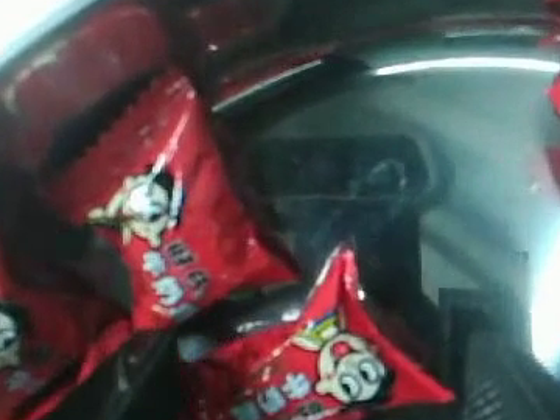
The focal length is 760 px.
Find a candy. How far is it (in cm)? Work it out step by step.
Location: (151, 185)
Endpoints: (112, 126), (208, 304)
Size in pixels = sqrt((208 - 112)**2 + (304 - 126)**2) = 202 px
Physical size ~ 3.1 cm
Depth = focal length * physical size / size in pixels = 760 * 3.1 / 202 = 11.7 cm
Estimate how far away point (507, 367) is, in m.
0.103
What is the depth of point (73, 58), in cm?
10.2
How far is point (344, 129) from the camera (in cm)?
13.4
